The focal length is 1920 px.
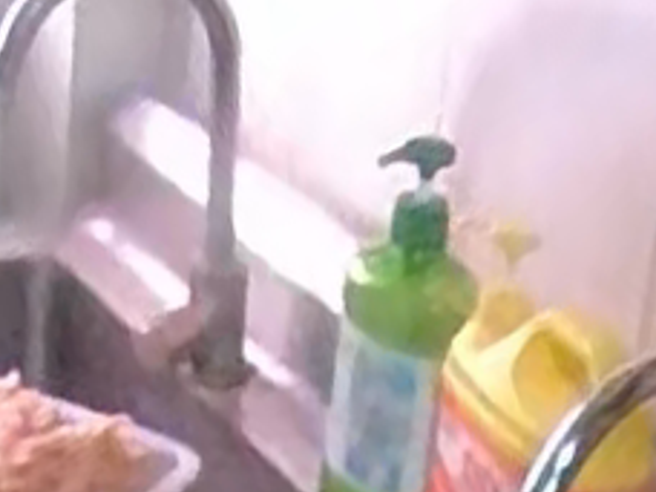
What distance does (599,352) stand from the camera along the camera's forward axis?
3.388 feet

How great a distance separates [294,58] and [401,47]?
0.096 metres

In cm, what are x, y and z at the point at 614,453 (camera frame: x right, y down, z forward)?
(14.6, 10.7, 100.5)

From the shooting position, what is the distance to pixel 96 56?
1719mm

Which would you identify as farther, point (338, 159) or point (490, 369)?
point (338, 159)

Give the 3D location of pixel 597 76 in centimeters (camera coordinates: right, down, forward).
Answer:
(17.3, -10.9, 127.4)

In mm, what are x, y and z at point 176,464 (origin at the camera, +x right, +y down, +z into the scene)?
(-105, 153, 1338)

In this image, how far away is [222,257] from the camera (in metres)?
1.387

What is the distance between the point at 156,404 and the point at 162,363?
40mm

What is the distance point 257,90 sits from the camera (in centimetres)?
165.2

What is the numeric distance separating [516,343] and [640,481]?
10.9 cm

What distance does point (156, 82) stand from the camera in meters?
1.772

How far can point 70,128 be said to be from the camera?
1.826 meters

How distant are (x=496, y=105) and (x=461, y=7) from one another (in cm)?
11.5

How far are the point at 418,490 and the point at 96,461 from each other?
9.51 inches

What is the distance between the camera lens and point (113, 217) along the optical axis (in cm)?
161.7

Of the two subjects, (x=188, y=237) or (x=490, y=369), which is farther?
(x=188, y=237)

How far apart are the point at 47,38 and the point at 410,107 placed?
0.323 metres

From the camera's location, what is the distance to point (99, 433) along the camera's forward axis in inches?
51.55

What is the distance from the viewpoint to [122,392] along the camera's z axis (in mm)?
1455
